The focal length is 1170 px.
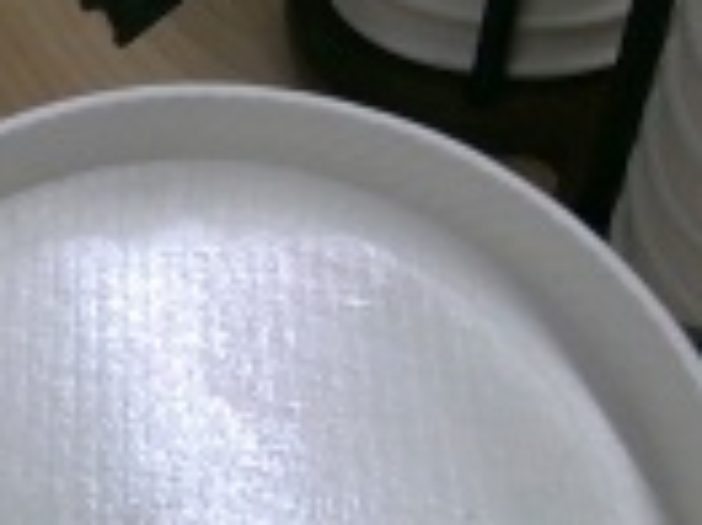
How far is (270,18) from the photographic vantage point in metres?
0.297

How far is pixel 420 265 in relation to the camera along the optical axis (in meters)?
0.086

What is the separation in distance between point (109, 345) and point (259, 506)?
0.048 ft

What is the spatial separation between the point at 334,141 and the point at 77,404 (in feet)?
0.087

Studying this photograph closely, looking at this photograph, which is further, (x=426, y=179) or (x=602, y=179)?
(x=602, y=179)

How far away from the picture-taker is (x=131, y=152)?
0.276 feet

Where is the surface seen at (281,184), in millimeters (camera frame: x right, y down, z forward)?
(-5, -6, 86)

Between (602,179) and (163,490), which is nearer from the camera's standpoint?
(163,490)

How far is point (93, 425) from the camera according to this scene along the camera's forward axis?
0.075m

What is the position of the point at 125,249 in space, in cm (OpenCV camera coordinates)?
(-1.6, -0.1, 8.2)

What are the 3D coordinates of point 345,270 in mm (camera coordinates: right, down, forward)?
(-1, 1, 85)

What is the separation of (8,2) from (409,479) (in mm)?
255

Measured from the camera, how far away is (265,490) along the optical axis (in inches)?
2.99

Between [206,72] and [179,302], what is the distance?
0.213 meters

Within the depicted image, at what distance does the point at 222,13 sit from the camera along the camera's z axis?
29.9 centimetres

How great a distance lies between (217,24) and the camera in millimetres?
296

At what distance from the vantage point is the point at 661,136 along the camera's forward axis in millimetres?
212

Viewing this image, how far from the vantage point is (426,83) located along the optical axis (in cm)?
26.9
